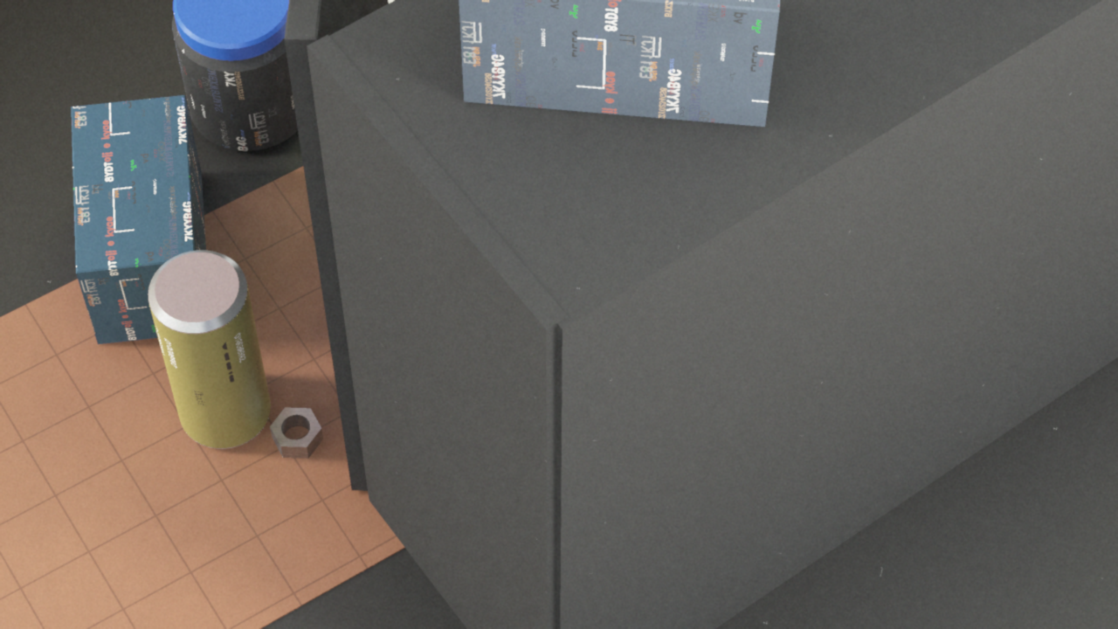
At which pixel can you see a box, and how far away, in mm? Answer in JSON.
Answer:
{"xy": [132, 206], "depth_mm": 1375}

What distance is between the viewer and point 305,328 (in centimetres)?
142.4

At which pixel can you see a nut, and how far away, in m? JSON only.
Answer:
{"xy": [292, 421], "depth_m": 1.381}

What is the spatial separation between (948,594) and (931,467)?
7.2 cm

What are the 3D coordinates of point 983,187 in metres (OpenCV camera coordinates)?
(0.195, -0.058, 1.100)

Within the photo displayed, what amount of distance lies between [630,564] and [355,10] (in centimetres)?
30.3

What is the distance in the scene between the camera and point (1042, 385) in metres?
1.365

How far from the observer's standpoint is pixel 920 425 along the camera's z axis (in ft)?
4.217

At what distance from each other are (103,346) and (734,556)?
0.411 metres

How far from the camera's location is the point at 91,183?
138.4cm

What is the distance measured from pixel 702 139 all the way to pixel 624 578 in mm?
278

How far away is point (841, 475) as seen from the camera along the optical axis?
1.265 m

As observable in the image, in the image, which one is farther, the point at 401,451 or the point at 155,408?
the point at 155,408

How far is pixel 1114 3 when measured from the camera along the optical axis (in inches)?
40.97

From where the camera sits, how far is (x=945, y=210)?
1092 mm

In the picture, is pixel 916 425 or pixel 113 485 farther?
pixel 113 485

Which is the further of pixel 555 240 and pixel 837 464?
pixel 837 464

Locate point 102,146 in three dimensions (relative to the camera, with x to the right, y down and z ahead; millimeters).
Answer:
(-267, -98, 1398)

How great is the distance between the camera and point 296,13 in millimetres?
1025
